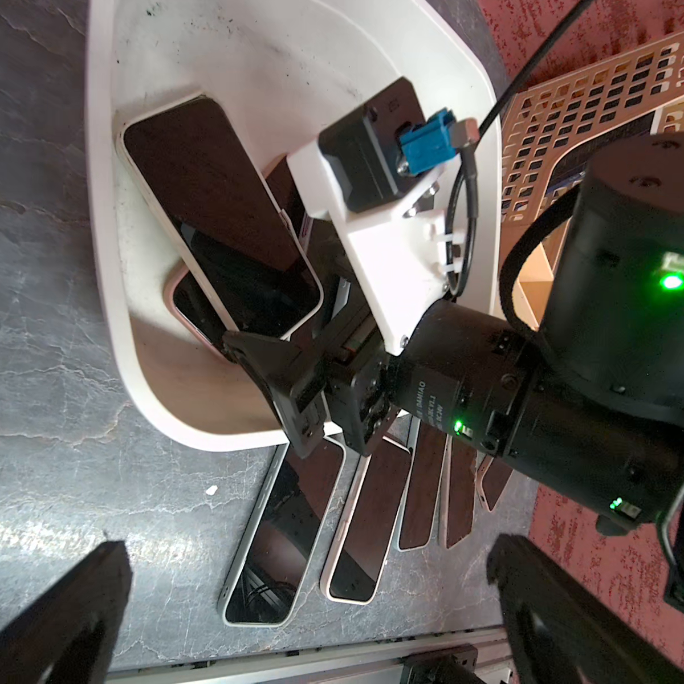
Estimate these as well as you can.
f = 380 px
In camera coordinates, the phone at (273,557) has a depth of 0.315 m.
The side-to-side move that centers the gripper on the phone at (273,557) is 0.033 m to the left.
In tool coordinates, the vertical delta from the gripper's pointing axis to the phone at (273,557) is 0.204 m down.
